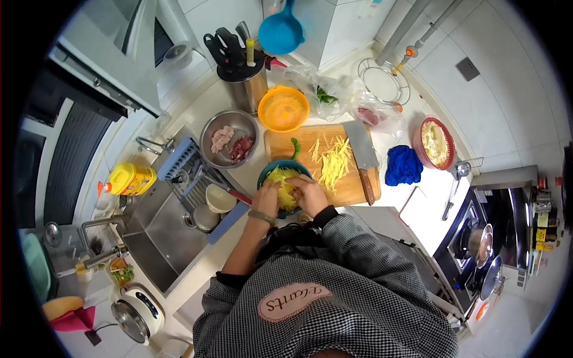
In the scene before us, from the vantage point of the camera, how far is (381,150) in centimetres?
65.5

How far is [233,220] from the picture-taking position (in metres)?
0.610

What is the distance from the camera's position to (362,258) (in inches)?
14.67

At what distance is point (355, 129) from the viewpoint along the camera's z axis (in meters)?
0.631

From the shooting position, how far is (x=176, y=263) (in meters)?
0.750

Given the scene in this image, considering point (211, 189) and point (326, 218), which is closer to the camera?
point (326, 218)

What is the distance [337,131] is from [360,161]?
0.432ft

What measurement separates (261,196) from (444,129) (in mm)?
837

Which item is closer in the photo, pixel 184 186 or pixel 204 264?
pixel 204 264

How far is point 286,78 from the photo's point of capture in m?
0.475

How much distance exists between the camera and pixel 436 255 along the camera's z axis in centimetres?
66.8

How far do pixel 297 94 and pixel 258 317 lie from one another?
2.091ft

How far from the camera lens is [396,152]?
0.650 m

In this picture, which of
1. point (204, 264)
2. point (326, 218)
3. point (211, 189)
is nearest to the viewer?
point (326, 218)

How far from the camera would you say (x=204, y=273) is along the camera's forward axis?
1.913ft

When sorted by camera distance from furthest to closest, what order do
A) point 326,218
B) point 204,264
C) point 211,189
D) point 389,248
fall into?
1. point 211,189
2. point 204,264
3. point 326,218
4. point 389,248

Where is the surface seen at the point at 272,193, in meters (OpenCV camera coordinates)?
(-0.057, 0.012, 0.438)

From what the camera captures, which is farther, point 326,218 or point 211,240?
point 211,240

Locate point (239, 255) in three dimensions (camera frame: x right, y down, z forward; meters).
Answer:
(-0.125, 0.146, 0.369)

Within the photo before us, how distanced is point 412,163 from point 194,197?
0.925 metres

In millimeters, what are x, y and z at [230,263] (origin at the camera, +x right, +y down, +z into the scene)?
(-147, 166, 366)

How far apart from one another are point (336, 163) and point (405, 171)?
307mm

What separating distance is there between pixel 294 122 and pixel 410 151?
1.610 feet
